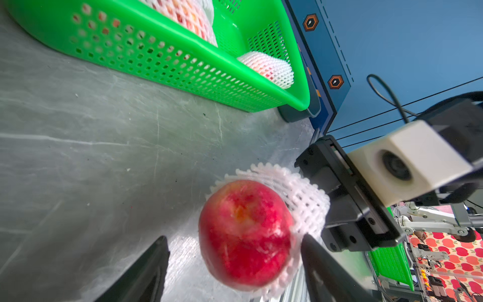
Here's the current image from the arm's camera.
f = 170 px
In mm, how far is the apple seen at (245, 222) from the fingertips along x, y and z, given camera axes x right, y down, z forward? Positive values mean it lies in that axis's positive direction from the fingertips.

[5, -14, -7]

